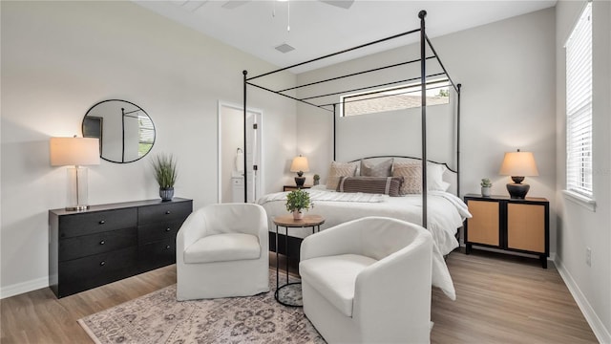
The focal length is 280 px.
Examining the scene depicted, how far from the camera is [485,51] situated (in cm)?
376

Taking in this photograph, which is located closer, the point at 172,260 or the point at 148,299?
the point at 148,299

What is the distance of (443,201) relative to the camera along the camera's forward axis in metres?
3.05

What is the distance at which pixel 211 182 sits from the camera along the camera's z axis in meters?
4.24

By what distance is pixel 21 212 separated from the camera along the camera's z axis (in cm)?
256

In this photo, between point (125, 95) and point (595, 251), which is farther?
point (125, 95)

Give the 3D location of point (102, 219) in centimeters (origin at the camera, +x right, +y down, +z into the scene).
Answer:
(-198, 46, 273)

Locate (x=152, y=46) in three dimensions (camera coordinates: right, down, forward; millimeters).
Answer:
(-1921, -1574, 3498)

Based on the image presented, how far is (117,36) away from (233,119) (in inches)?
117

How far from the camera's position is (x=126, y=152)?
3283mm

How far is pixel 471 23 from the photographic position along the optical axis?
3.73m

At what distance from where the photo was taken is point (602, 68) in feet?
6.13

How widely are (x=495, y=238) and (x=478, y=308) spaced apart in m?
1.52

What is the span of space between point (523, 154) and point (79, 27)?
5.11 m

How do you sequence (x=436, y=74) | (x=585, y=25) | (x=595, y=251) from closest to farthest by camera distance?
(x=595, y=251) → (x=585, y=25) → (x=436, y=74)

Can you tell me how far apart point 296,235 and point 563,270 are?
9.05 feet

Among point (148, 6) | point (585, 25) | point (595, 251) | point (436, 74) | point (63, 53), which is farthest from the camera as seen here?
point (436, 74)

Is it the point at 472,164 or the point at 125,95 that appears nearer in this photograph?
the point at 125,95

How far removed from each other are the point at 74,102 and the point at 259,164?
2.78 metres

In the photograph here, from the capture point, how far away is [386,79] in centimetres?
464

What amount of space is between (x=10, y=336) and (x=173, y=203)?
5.41ft

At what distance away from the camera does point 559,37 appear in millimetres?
3090

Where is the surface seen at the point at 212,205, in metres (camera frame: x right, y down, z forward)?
(-0.96, 0.35, 2.87)
